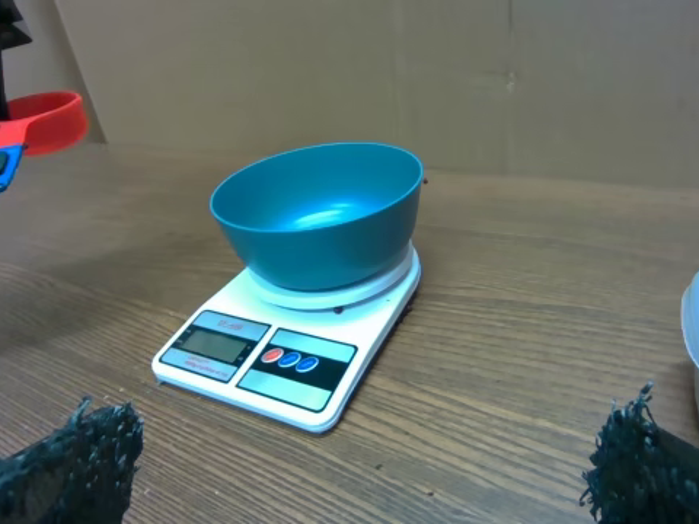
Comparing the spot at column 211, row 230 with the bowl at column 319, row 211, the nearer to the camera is the bowl at column 319, row 211.
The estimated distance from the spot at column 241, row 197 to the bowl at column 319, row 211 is 7.9 centimetres.
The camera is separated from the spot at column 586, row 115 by 52.1 centimetres.
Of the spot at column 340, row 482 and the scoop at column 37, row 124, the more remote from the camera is the scoop at column 37, row 124.
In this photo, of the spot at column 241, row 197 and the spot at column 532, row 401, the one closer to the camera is the spot at column 532, row 401.
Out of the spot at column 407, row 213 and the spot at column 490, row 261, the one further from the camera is the spot at column 490, row 261.
